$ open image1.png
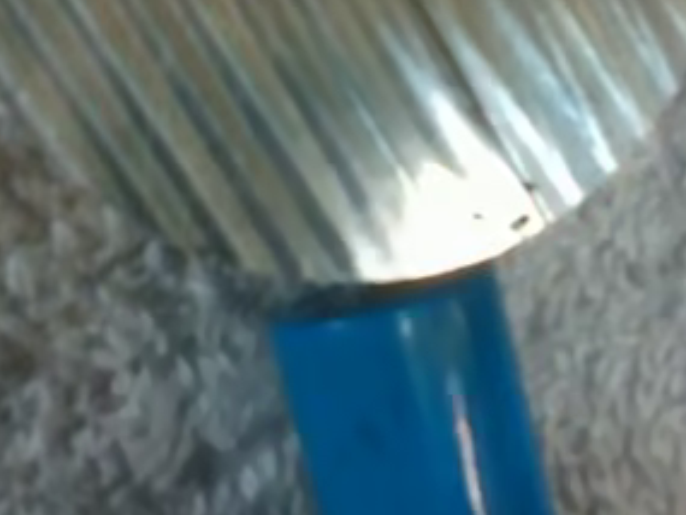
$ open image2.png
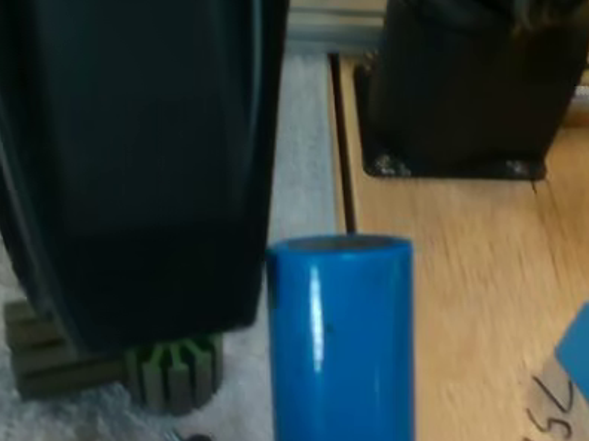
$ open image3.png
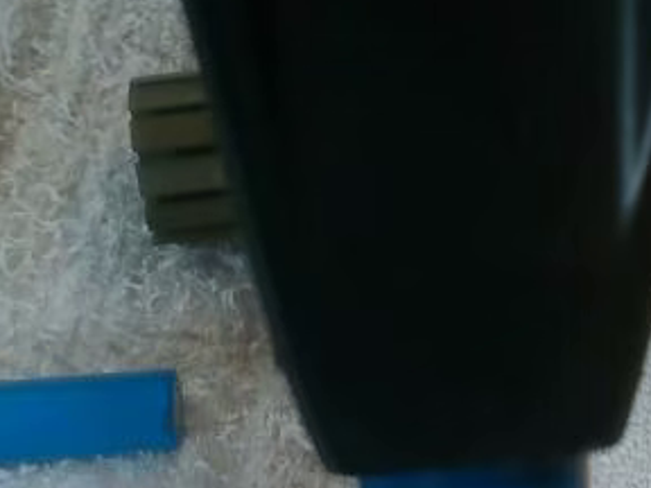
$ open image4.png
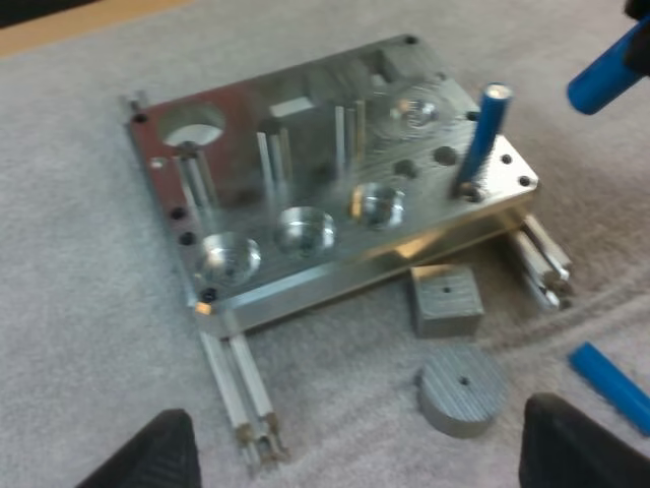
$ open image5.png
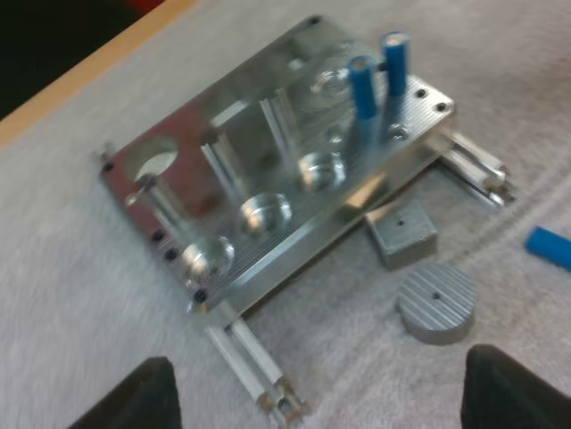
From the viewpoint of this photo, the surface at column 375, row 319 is 39cm away.
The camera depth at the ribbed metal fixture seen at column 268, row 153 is 43cm.
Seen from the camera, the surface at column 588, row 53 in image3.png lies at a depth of 6cm.
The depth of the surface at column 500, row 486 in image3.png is 8cm.
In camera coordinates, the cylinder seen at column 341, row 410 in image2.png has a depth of 9cm.
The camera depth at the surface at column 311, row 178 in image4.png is 42cm.
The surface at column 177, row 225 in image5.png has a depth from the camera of 41cm.
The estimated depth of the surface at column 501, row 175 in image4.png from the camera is 42cm.
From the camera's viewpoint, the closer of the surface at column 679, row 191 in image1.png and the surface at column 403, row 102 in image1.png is the surface at column 403, row 102 in image1.png.
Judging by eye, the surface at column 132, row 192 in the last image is 44cm from the camera.
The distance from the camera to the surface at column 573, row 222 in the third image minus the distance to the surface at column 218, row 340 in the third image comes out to -26cm.
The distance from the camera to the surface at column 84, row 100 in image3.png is 36cm.
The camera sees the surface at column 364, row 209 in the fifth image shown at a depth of 41cm.
